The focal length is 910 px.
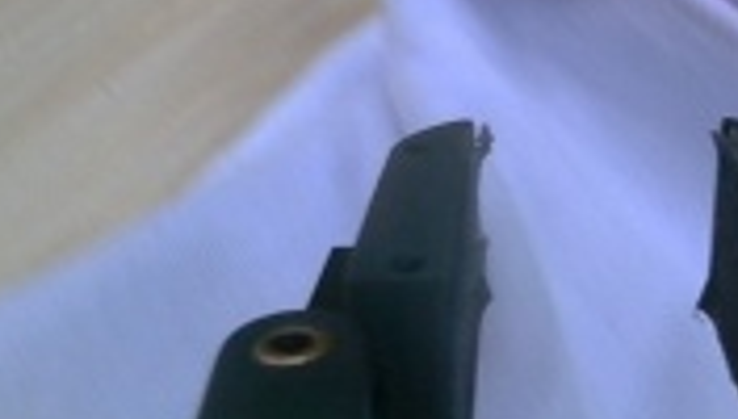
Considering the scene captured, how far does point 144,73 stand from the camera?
21.5cm

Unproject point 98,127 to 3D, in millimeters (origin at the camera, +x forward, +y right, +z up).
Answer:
(205, -56, 18)

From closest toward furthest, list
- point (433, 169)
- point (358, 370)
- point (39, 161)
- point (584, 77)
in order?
1. point (358, 370)
2. point (433, 169)
3. point (39, 161)
4. point (584, 77)

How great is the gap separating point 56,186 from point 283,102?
51mm

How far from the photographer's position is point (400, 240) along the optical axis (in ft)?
0.266

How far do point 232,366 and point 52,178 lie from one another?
0.139 metres

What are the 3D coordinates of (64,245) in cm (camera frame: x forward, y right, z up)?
(18.9, -5.8, -0.6)

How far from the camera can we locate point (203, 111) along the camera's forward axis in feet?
0.695

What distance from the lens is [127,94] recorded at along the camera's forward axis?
0.211m

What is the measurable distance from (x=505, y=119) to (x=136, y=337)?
0.305 ft

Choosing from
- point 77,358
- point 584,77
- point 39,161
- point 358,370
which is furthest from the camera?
point 584,77

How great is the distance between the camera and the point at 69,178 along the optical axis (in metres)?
0.197

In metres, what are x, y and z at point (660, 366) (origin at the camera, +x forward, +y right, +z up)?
(0.186, 0.061, -0.033)

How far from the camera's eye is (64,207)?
0.194 m

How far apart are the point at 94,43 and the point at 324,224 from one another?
2.74 inches

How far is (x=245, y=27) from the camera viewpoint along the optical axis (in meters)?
0.228

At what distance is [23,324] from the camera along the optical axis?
0.177 meters

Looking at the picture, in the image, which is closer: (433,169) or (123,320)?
(433,169)

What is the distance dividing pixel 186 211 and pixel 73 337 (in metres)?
0.033

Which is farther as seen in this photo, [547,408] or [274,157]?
[274,157]

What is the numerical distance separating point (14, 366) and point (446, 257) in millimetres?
118

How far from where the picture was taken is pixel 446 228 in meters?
0.082

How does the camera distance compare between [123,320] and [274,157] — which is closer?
[123,320]
